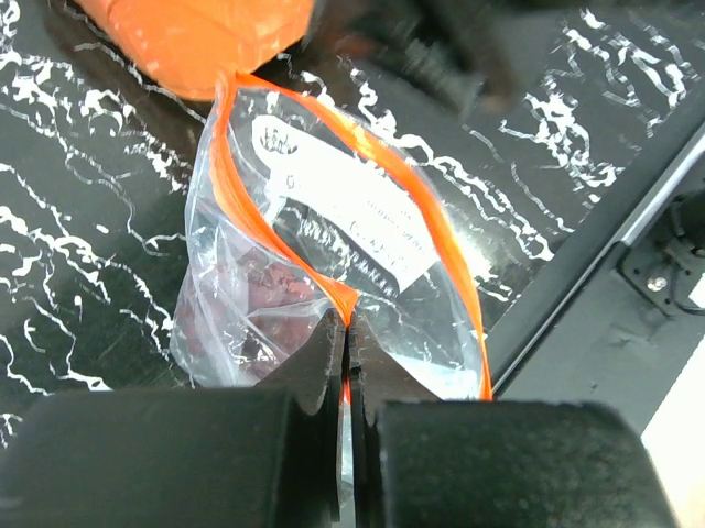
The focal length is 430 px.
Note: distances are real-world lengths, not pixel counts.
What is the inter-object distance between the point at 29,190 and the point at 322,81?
0.869ft

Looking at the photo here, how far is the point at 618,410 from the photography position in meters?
0.378

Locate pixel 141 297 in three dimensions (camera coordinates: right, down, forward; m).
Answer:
(-0.168, 0.023, 0.337)

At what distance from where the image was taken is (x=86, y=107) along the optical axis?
1.191ft

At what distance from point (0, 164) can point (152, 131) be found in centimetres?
11.9

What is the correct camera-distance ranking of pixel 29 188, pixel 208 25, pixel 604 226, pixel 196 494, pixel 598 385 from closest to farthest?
pixel 196 494
pixel 208 25
pixel 29 188
pixel 598 385
pixel 604 226

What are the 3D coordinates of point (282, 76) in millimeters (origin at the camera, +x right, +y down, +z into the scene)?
(-67, -179, 399)

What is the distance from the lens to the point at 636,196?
1.440 ft

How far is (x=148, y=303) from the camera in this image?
337 millimetres

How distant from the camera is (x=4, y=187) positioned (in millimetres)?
338

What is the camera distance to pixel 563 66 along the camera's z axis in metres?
0.456

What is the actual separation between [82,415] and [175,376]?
0.325 meters

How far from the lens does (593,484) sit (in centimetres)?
3.1

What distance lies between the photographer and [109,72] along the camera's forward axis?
14.69 inches

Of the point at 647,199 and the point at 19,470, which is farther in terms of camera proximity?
the point at 647,199

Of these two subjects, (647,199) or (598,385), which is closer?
(598,385)

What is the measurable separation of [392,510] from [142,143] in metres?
0.400
